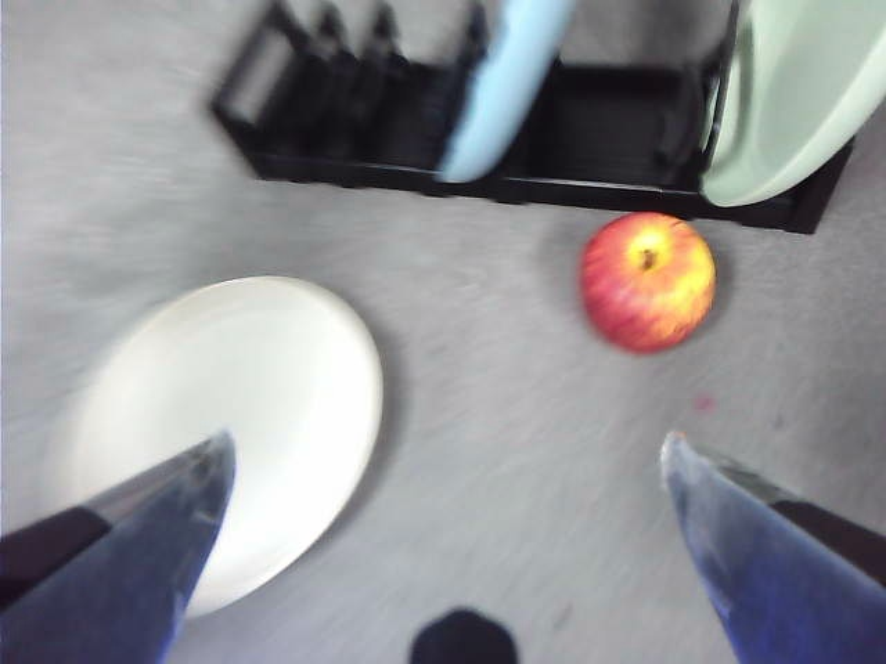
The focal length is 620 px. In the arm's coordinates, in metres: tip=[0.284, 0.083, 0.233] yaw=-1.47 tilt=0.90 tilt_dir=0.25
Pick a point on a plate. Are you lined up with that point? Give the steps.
Plate: at (263, 358)
Spot straight below the gripper: (528, 589)
Error right in the image ≈ -0.168 m
Error up in the image ≈ 0.146 m
Image right, in the arm's axes = (cos(yaw), sin(yaw)) = (cos(-1.47), sin(-1.47)) = (0.101, -0.995)
Image up, in the arm's axes = (-sin(yaw), cos(yaw)) = (0.995, 0.101)
Move = error right · image right + error up · image up = -0.168 · (0.101, -0.995) + 0.146 · (0.995, 0.101) = (0.128, 0.182) m
New position = tip + move = (0.284, 0.083) + (0.128, 0.182) = (0.412, 0.265) m
Length of the move = √(0.128² + 0.182²) = 0.223 m
Lined up (within 0.02 m)? 0.223 ≥ 0.02, so no
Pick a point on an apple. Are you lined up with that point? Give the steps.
Apple: at (647, 263)
Spot straight below the gripper: (528, 589)
Error right in the image ≈ 0.074 m
Error up in the image ≈ 0.144 m
Image right, in the arm's axes = (cos(yaw), sin(yaw)) = (cos(-1.47), sin(-1.47)) = (0.101, -0.995)
Image up, in the arm's axes = (-sin(yaw), cos(yaw)) = (0.995, 0.101)
Move = error right · image right + error up · image up = 0.074 · (0.101, -0.995) + 0.144 · (0.995, 0.101) = (0.151, -0.059) m
New position = tip + move = (0.284, 0.083) + (0.151, -0.059) = (0.435, 0.024) m
Length of the move = √(0.151² + (-0.059)²) = 0.162 m
Lined up (within 0.02 m)? 0.162 ≥ 0.02, so no
